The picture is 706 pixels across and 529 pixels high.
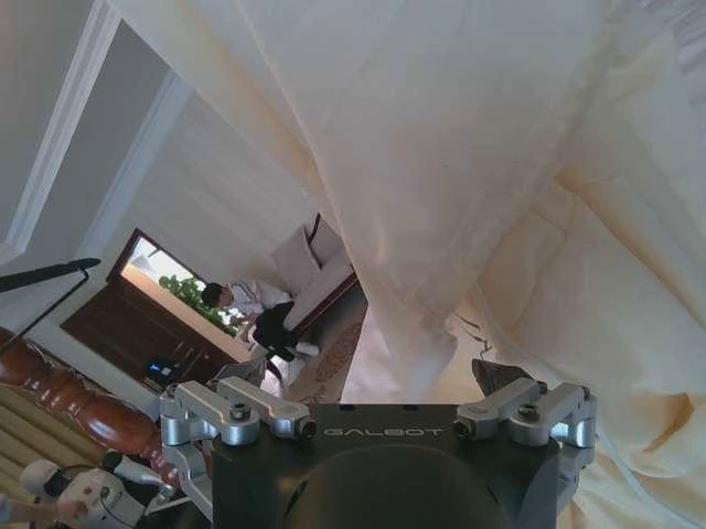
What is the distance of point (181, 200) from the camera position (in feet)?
14.172

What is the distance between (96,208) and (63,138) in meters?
1.456

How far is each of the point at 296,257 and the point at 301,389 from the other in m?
1.288

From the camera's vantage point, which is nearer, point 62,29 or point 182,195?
point 62,29

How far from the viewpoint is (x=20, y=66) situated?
2396mm

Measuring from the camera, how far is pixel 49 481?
2215mm

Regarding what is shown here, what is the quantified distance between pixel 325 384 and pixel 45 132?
2.654m

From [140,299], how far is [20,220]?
1.763m

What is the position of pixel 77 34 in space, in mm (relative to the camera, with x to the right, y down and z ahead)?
(-1643, -1410, 2600)

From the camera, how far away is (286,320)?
388.4 cm

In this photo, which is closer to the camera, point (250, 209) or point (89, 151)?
point (89, 151)

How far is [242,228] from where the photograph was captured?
4349 millimetres

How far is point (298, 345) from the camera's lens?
12.562ft

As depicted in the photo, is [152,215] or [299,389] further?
[152,215]

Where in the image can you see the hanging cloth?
(463, 165)

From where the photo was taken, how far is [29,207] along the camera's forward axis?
339.7 centimetres

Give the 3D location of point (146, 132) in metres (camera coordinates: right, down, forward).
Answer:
(-1.902, -1.263, 4.038)

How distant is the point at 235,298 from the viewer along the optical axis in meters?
3.703
